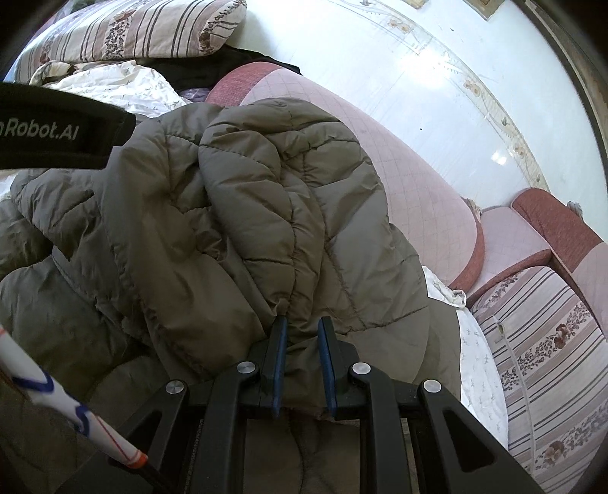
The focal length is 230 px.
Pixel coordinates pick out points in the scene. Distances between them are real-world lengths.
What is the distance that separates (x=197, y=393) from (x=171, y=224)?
0.266ft

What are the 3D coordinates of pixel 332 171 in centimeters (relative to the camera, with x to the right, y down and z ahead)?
(2.7, -7.8, 18.6)

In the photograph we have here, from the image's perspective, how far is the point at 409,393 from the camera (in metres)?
0.07

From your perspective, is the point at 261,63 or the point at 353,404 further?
the point at 261,63

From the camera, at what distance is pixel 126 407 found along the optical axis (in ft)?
0.25

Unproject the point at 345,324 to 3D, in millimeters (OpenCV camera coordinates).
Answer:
(31, 41, 152)

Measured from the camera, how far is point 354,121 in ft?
1.32

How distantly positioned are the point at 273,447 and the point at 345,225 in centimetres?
16.3

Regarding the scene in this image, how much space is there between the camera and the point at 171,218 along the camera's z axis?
0.11m

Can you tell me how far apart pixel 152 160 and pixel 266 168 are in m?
0.07

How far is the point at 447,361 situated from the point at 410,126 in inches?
26.56

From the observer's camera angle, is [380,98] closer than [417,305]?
No

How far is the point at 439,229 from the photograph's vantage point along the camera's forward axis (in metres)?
0.47

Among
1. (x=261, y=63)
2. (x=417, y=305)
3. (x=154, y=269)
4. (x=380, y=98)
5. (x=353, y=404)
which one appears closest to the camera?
(x=353, y=404)

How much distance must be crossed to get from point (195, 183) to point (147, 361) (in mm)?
108

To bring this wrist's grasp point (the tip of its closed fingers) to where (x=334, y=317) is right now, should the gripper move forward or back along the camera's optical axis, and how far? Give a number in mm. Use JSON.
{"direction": "forward", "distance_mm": 22}

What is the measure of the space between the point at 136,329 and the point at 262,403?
83mm

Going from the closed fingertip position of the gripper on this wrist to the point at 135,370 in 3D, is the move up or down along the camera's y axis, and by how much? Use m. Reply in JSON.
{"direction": "down", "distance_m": 0.021}

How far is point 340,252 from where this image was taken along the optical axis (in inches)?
6.66

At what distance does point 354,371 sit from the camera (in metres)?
0.07

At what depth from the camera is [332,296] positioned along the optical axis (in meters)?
0.15

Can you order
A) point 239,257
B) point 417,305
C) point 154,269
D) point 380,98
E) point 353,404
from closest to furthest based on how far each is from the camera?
point 353,404 < point 154,269 < point 239,257 < point 417,305 < point 380,98

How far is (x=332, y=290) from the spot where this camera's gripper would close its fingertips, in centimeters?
3.8

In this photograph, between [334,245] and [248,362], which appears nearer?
[248,362]

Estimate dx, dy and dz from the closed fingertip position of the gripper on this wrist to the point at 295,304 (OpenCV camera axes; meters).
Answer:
(-0.004, -0.014, -0.002)

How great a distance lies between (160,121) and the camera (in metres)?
0.13

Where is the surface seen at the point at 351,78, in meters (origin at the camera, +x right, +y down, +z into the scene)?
(0.151, -0.545, 0.522)
